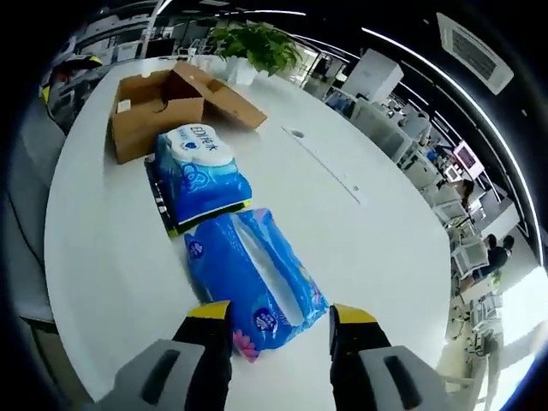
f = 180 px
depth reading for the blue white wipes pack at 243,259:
13.8 centimetres
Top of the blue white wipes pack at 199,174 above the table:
7.1 centimetres
